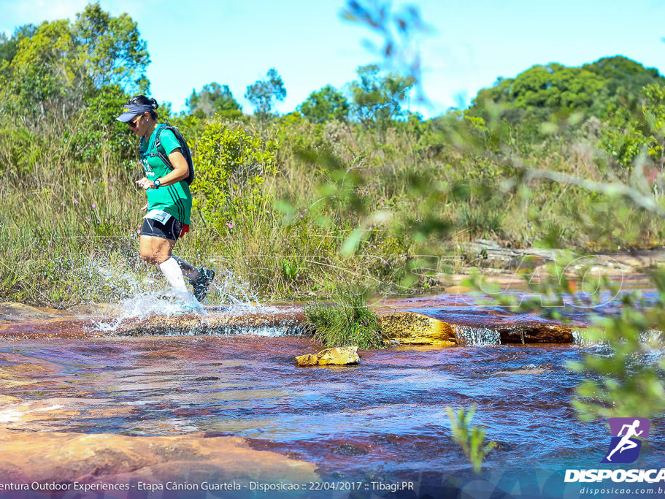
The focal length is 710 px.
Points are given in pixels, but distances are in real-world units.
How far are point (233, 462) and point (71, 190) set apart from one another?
780 centimetres

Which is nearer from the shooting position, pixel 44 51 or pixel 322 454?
pixel 322 454

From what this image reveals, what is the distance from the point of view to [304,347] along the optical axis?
6234mm

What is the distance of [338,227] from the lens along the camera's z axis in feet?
30.5

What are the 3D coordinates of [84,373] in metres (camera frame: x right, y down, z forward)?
(-1.70, 0.85, 4.90)

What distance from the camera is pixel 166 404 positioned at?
3.98 metres

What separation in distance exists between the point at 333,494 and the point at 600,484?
1.14 meters

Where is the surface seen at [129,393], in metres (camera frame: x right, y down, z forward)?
(-1.21, 0.86, 4.26)

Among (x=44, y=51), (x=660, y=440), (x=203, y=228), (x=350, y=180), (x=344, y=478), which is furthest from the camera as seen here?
(x=44, y=51)

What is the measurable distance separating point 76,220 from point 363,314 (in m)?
4.64

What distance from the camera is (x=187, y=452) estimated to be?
3.06 metres

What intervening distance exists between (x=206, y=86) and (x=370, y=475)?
6413 cm

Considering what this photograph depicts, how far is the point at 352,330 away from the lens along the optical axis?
20.9 ft

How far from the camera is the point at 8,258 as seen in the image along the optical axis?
328 inches

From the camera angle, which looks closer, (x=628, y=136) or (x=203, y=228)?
(x=203, y=228)

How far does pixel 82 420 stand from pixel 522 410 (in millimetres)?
2388

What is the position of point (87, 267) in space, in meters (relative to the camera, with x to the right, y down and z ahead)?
(-3.01, 0.22, 8.76)

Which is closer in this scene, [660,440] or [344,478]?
[344,478]

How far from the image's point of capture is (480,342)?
22.1ft

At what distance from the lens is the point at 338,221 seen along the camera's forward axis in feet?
30.9

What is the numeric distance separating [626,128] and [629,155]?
19.5 inches

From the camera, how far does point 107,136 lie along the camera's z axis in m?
12.9

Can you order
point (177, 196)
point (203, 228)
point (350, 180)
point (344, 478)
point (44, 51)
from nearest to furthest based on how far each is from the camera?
1. point (350, 180)
2. point (344, 478)
3. point (177, 196)
4. point (203, 228)
5. point (44, 51)
